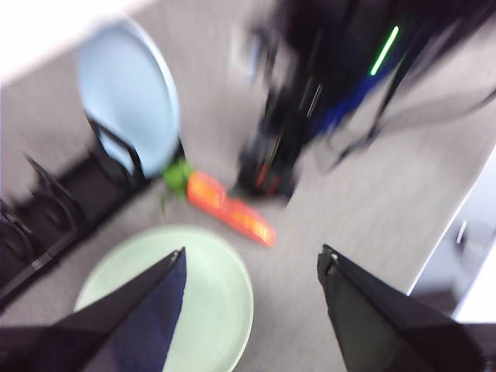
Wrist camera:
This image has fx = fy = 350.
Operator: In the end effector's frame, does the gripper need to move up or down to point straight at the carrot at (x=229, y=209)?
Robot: down
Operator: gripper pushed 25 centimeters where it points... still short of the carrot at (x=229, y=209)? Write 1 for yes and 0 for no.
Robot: 1
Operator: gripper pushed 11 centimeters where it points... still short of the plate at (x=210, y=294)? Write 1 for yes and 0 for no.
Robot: 1
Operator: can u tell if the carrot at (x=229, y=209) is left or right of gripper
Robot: left
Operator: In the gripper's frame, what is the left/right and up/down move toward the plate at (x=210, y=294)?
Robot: left: 2.1 inches and down: 7.9 inches
